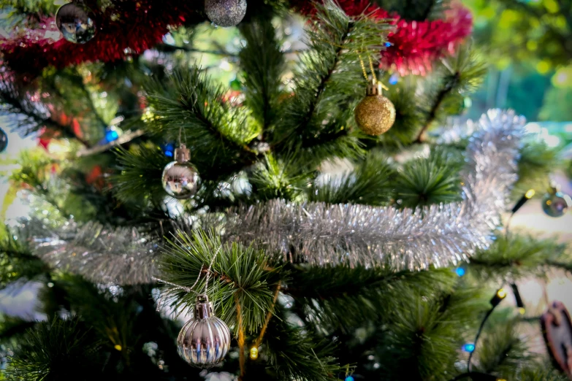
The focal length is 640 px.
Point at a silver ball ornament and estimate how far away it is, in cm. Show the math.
Pixel: (204, 336)
Edge pixels: (202, 367), (205, 295)
Span in pixels = sqrt((205 - 202)^2 + (367 - 295)^2) = 72 px
Actual span: about 5.2 cm
Depth = focal length * actual span / span in pixels = 640 * 5.2 / 72 = 46.2 cm
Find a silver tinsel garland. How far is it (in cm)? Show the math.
Pixel: (329, 222)
Edge pixels: (48, 263), (508, 190)
Span in pixels = sqrt((508 - 48)^2 + (263 - 190)^2) = 466 px
Actual span: about 41.7 cm
Depth = focal length * actual span / span in pixels = 640 * 41.7 / 466 = 57.3 cm
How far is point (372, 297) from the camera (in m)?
0.603
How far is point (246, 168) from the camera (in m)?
0.640
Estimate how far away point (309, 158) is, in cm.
62.6
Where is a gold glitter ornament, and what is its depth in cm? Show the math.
Pixel: (375, 111)
Edge pixels: (374, 79), (375, 134)
Span in pixels = sqrt((375 - 374)^2 + (134 - 79)^2) = 55 px
Actual span: about 4.9 cm
Depth = focal length * actual span / span in pixels = 640 * 4.9 / 55 = 57.0 cm
